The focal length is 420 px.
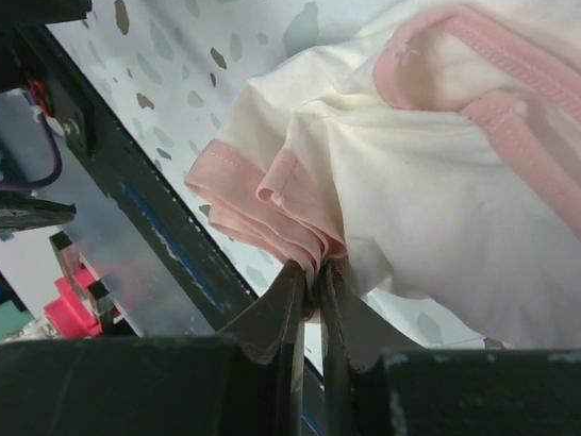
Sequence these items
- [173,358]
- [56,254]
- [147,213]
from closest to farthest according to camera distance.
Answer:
[173,358], [147,213], [56,254]

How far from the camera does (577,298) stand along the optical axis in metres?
0.091

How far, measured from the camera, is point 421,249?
0.109 metres

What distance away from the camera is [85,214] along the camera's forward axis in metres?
0.521

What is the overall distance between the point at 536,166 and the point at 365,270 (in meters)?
0.056

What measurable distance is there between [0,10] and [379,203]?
0.126m

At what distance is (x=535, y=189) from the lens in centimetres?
8.5

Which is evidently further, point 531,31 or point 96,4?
point 96,4

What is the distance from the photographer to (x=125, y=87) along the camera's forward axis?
0.256 m

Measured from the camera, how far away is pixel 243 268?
0.268 meters

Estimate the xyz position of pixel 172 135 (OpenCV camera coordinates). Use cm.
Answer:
(-6.6, -4.7, 24.2)

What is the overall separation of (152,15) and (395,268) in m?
0.158

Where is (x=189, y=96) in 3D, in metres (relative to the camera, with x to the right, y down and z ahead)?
(-0.048, -0.059, 0.205)

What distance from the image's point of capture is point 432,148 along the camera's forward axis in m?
0.099

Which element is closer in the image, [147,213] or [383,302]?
[383,302]

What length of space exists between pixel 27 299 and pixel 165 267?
195.7 centimetres

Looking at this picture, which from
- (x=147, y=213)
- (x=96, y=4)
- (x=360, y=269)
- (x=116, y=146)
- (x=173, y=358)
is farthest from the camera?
(x=147, y=213)

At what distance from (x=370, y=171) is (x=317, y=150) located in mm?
21

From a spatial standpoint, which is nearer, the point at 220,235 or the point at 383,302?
the point at 383,302

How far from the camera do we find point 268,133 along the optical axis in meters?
0.133

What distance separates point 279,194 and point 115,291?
633mm

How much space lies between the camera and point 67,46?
0.953 feet

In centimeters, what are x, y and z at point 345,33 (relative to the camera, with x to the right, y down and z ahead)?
(1.6, -5.4, 12.0)
